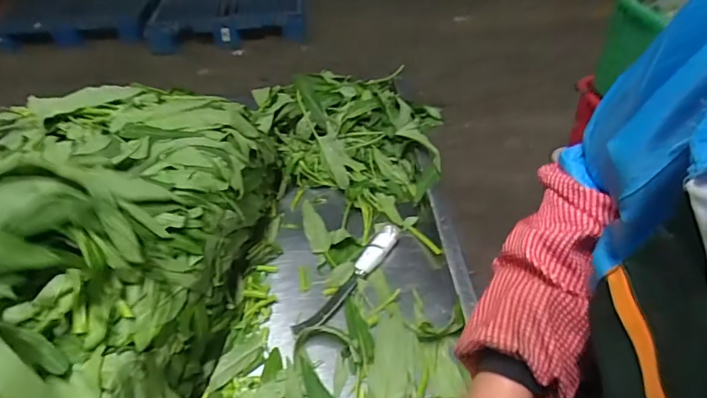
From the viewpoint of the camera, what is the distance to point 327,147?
72.6 cm

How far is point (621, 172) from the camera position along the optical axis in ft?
0.858

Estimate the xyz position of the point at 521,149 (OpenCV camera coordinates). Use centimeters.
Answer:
(60.3, -17.7, 165.4)

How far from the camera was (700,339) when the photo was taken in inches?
8.67

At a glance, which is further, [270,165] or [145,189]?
[270,165]

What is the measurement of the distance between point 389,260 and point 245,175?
0.737 feet

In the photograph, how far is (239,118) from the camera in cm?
61.5

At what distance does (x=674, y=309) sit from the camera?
23.7 centimetres

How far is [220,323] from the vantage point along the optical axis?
0.540m

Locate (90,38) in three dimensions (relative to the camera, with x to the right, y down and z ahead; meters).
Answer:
(-1.156, -0.708, 1.980)

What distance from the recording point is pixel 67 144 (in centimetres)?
59.1

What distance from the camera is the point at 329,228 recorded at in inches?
26.51

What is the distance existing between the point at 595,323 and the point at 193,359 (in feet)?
1.283

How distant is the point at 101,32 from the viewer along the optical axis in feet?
6.341

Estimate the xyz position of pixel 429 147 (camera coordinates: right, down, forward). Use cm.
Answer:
(11.7, -7.9, 70.7)

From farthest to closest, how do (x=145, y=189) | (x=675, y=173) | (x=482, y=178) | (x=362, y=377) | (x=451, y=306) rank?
(x=482, y=178) > (x=451, y=306) > (x=362, y=377) > (x=145, y=189) > (x=675, y=173)

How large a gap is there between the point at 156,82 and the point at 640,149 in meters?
2.003

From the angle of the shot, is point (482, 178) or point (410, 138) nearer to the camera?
point (410, 138)

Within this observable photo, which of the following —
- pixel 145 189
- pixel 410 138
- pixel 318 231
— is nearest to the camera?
pixel 145 189

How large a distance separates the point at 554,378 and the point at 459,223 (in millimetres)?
1172

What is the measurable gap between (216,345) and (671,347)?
1.527 feet

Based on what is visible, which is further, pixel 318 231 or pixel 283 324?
pixel 318 231

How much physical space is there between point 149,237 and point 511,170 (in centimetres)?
135.9
